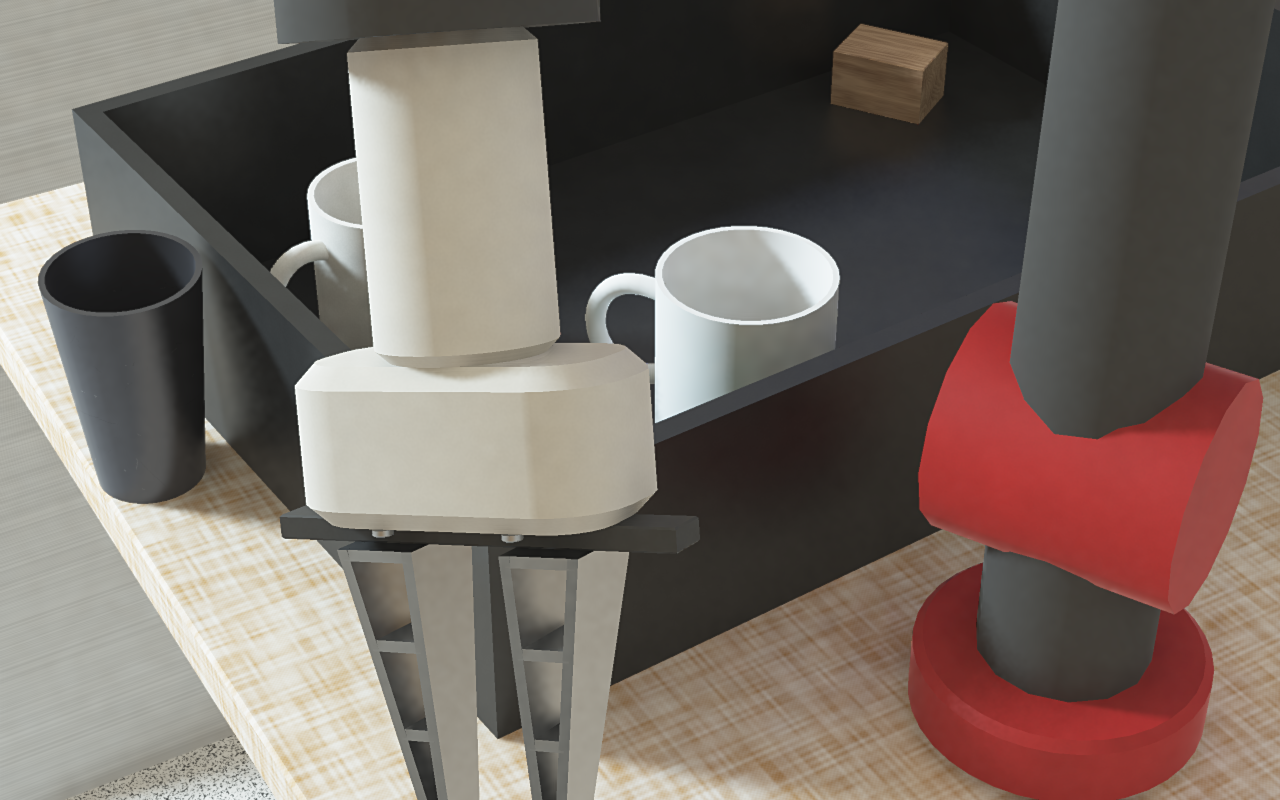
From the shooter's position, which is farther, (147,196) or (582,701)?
(147,196)

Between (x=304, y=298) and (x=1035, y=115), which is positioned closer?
(x=304, y=298)

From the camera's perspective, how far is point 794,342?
1035mm

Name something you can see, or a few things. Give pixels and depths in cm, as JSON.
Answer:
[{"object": "mug", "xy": [729, 290], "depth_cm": 111.1}]

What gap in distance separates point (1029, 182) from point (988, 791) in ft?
1.62

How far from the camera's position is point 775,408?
3.056 feet

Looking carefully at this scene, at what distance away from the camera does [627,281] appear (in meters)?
1.07

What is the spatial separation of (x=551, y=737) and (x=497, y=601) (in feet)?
1.23

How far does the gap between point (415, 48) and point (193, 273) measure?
0.57 meters

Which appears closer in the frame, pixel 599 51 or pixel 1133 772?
pixel 1133 772

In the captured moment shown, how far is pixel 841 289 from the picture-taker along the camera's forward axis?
3.963 feet

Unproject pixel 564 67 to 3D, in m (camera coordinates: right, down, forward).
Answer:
(-0.044, -0.192, 1.287)

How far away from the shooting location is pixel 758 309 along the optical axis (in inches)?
43.98

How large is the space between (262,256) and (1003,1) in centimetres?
50.3

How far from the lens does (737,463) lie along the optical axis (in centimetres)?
93.4

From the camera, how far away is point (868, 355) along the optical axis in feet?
3.12

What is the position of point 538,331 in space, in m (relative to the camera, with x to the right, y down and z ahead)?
(-0.023, -0.015, 0.501)

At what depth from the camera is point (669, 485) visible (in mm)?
916
